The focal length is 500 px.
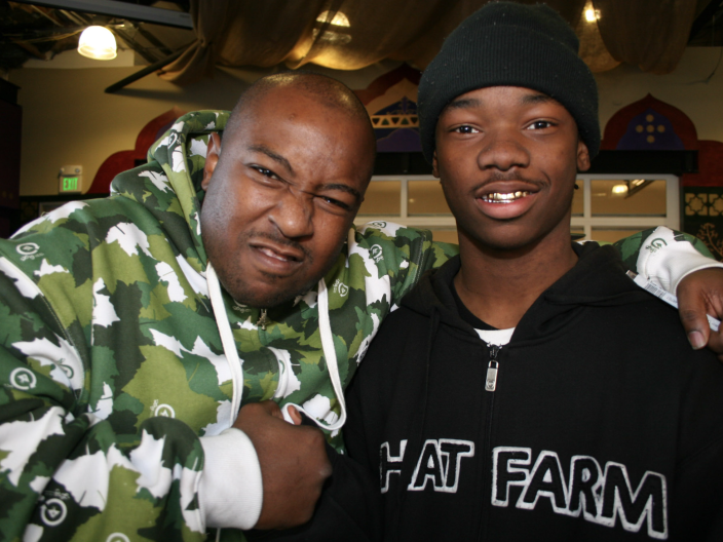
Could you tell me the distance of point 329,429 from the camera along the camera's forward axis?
117 cm

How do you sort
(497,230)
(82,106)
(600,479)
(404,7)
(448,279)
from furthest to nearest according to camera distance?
(82,106), (404,7), (448,279), (497,230), (600,479)

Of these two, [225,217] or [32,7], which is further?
[32,7]

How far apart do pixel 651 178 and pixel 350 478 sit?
549 cm

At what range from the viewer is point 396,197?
19.0 ft

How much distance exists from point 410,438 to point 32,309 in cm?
81

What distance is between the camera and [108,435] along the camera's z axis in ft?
2.66

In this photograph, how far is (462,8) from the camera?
3.64 m

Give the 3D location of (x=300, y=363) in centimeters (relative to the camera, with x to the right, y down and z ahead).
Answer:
(-14, 22, 116)

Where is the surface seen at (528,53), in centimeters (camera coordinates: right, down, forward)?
(40, -52, 119)

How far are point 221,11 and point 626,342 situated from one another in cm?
376

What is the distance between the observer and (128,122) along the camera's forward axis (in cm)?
591

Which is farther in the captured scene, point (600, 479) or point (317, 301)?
point (317, 301)

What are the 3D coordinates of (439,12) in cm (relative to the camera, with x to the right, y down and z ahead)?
(60, -198, 382)

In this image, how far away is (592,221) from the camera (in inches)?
217

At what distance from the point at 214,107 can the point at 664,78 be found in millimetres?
4972

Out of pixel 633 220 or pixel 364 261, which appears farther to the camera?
pixel 633 220

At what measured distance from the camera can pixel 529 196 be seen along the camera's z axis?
115 cm

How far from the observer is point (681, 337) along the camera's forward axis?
106 centimetres

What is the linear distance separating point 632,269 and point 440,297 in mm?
498

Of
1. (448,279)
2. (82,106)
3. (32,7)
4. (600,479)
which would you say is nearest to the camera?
(600,479)

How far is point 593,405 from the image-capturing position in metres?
1.06

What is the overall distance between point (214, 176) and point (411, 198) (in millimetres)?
4701
